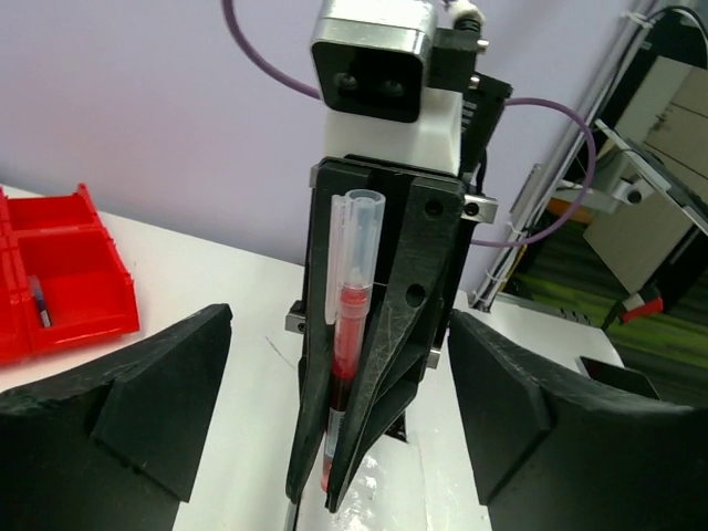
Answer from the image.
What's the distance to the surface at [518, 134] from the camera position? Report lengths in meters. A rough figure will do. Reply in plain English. Measured from the camera, the surface at [518, 134] is 0.73m away.
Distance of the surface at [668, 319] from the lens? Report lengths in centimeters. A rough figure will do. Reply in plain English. Relative to the camera, the surface at [668, 319] sits at a depth of 307cm.
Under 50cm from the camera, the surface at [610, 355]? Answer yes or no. no
